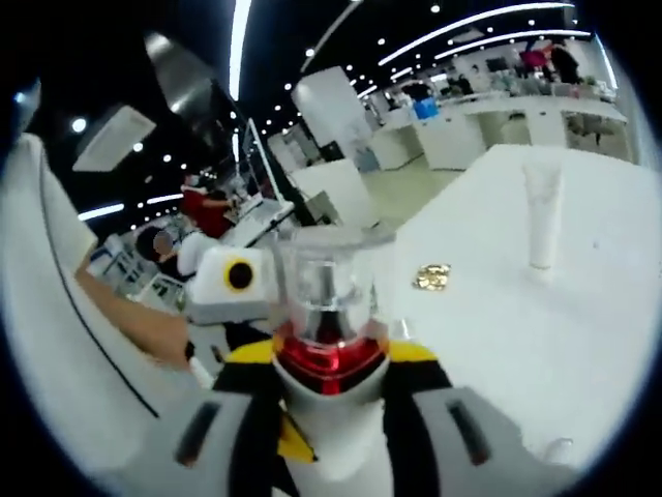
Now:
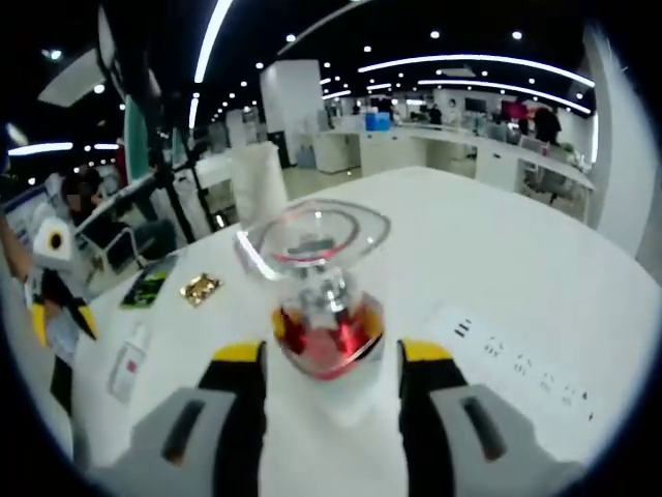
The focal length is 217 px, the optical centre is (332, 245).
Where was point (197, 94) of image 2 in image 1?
[236, 129]
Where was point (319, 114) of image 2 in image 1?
[366, 116]
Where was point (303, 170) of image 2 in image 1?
[368, 172]
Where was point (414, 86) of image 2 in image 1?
[433, 62]
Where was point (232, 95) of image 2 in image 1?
[268, 122]
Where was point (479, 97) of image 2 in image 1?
[497, 55]
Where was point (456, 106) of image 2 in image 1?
[480, 70]
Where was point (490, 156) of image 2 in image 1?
[537, 116]
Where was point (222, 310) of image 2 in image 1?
[471, 281]
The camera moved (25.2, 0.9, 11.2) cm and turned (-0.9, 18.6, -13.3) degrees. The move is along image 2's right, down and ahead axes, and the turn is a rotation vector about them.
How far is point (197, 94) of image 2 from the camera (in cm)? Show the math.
Same point in image 1: (236, 129)
Lens distortion: too large to triangulate
Depth ≈ 335.2 cm
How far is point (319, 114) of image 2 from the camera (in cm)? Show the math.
Same point in image 1: (366, 116)
Lens distortion: too large to triangulate
Depth ≈ 328.0 cm
